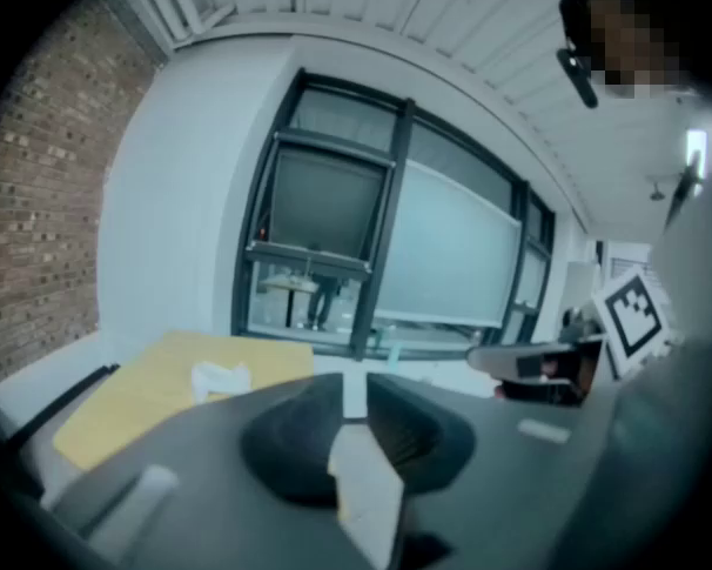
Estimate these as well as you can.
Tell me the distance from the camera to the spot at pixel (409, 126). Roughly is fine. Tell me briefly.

I'd estimate 1.1 metres.

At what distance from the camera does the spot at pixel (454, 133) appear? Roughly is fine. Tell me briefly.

It's roughly 1.2 metres from the lens.

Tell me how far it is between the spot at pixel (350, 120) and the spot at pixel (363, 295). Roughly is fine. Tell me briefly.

It comes to 1.5 metres.

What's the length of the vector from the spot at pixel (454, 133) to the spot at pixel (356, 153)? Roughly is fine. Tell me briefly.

Somewhere around 1.1 metres.

